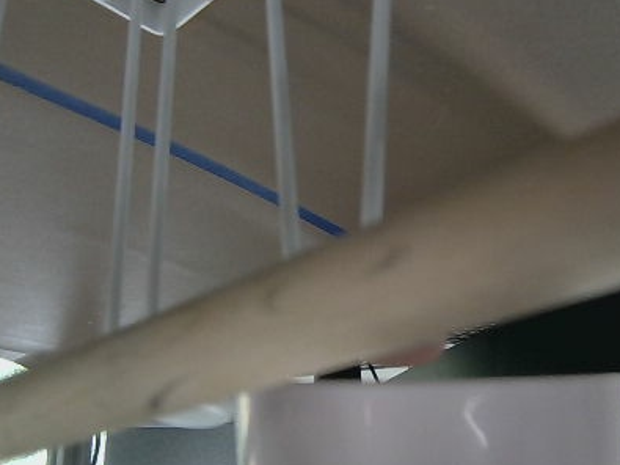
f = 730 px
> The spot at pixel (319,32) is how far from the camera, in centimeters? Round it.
29 cm
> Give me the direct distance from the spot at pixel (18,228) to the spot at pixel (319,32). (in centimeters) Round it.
24 cm
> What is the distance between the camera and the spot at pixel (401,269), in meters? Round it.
0.07 m
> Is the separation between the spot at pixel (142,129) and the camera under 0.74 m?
Yes
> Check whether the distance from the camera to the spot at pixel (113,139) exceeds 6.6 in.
Yes
